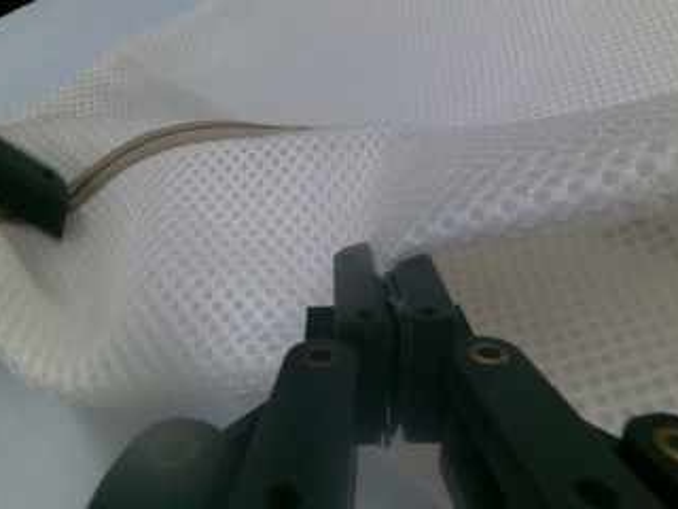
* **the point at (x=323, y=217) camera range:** 0.128 metres
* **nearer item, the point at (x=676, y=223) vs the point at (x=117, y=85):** The point at (x=676, y=223)
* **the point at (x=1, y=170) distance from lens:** 0.148 metres
